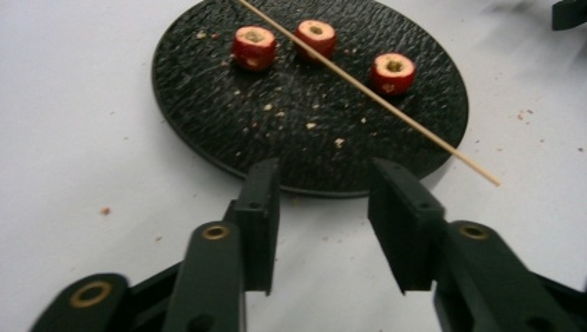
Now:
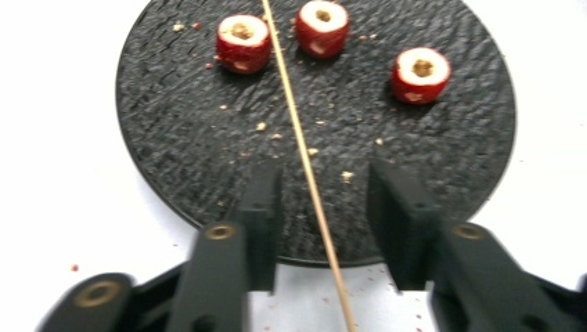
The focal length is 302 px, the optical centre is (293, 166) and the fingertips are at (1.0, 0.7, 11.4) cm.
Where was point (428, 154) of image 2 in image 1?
[403, 128]
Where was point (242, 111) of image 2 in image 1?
[252, 96]
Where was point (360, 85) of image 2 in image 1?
[346, 82]
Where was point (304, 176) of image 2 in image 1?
[304, 141]
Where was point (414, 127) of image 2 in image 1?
[390, 112]
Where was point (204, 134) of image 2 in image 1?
[222, 109]
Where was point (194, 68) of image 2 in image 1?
[213, 65]
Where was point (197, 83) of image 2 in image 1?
[216, 75]
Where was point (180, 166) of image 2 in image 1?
[204, 127]
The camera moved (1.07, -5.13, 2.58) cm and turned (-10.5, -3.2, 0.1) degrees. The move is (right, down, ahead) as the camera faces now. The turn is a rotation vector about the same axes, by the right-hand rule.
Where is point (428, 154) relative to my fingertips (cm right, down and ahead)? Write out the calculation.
Match in image 1: (403, 128)
Lens distortion: small
With the camera's turn undone = (403, 128) rotated by (10.5, 3.2, -0.1) degrees = (428, 68)
Parallax in y = 68 - 154 = -86 px
Pixels from centre = 68 - 166 = -98 px
Depth = (focal length × move down - pixels from centre × move ahead) / parallax = (302 × (-5.13) - (-98) × 2.58) / (-86) = (-1549.26 - (-252.84)) / (-86) = -1296.42 / (-86) = 15.1 cm
Right of the camera = (x - centre x) × depth / focal length = (428 - 293) × 15.1 / 302 = 6.8 cm
Down from the camera = (y - centre y) × depth / focal length = (154 - 166) × 15.1 / 302 = -0.6 cm
From the fingertips = (right, down, depth) - fingertips = (6.8, -0.6, 15.1) - (1.0, 0.7, 11.4) = (5.8, -1.3, 3.7) cm
Is that point where the fingertips would close? no
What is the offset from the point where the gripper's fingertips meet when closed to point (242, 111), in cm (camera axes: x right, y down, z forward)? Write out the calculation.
Match in image 1: (252, 96)
Lens distortion: small
With the camera's turn undone = (252, 96) rotated by (10.5, 3.2, -0.1) degrees = (267, 35)
Parallax in y = 35 - 111 = -76 px
Pixels from centre = 35 - 166 = -131 px
Depth = (focal length × move down - pixels from centre × move ahead) / parallax = (302 × (-5.13) - (-131) × 2.58) / (-76) = (-1549.26 - (-337.98)) / (-76) = -1211.28 / (-76) = 15.9 cm
Right of the camera = (x - centre x) × depth / focal length = (242 - 293) × 15.9 / 302 = -2.7 cm
Down from the camera = (y - centre y) × depth / focal length = (111 - 166) × 15.9 / 302 = -2.9 cm
From the fingertips = (right, down, depth) - fingertips = (-2.7, -2.9, 15.9) - (1.0, 0.7, 11.4) = (-3.7, -3.6, 4.5) cm
Is that point where the fingertips would close? no
